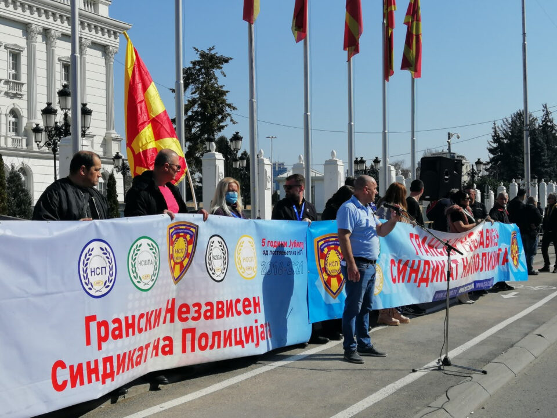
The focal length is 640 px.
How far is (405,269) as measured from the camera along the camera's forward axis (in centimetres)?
898

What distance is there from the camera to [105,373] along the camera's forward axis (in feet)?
16.0

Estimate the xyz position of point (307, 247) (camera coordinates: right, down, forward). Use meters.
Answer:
(0.34, 0.45, 7.47)

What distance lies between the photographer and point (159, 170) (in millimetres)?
6312

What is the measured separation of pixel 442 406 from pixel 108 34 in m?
49.7

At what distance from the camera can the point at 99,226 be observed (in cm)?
497

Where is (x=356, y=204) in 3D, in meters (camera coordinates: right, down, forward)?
(0.82, -0.05, 6.72)

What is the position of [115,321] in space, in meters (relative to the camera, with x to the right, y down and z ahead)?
(-1.29, 0.89, 5.01)

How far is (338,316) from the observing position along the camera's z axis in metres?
7.76

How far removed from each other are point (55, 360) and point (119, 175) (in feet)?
158

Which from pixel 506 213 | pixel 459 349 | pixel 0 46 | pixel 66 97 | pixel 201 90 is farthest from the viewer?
pixel 201 90

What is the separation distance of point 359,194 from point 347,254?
2.26 feet

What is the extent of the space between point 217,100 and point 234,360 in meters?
51.8

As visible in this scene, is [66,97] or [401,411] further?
[66,97]

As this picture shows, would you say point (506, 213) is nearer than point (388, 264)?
No

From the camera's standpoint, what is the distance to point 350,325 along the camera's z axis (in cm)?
667

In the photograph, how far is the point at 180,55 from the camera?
13.8 metres

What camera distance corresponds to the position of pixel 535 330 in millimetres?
8180

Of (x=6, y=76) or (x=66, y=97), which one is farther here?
(x=6, y=76)

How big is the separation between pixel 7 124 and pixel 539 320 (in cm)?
4080

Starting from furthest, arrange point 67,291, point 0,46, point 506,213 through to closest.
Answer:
point 0,46
point 506,213
point 67,291

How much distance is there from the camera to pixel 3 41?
42.2 meters

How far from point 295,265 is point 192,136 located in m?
50.5
